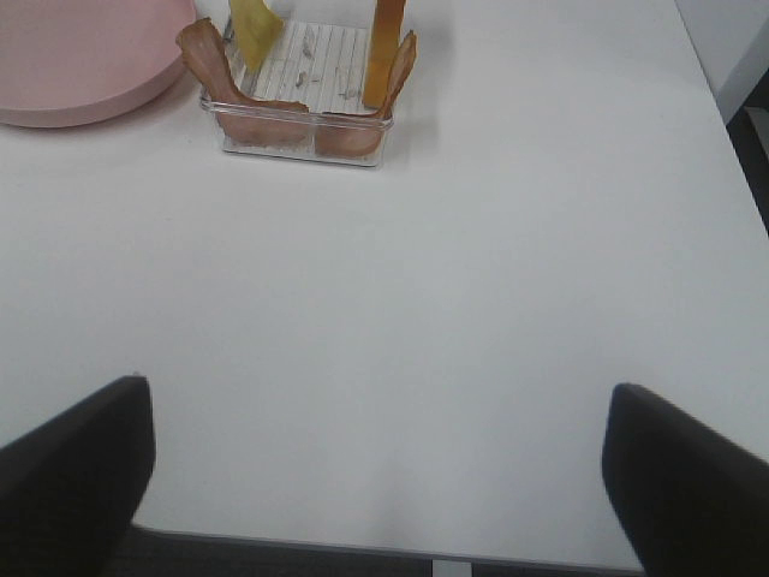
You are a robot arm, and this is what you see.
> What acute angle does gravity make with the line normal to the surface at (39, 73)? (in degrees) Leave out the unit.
6
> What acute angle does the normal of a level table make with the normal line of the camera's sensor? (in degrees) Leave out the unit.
33
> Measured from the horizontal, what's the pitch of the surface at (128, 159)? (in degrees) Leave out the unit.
0
